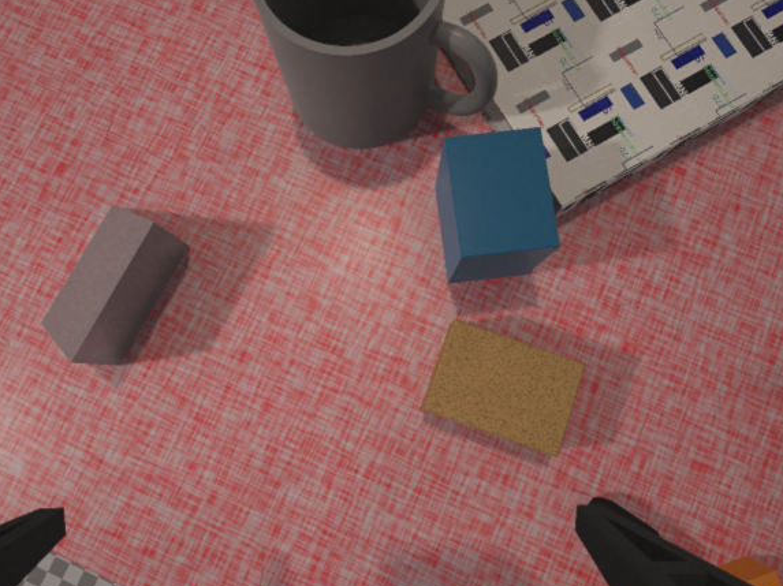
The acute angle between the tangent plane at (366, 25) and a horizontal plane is 0 deg.
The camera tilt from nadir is 10 deg.
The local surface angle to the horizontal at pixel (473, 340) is 0 deg.
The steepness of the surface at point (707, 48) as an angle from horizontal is 0 deg.
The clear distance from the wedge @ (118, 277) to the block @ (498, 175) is 5in.
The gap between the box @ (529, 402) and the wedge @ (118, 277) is 6in.
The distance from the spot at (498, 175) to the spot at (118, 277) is 7in.
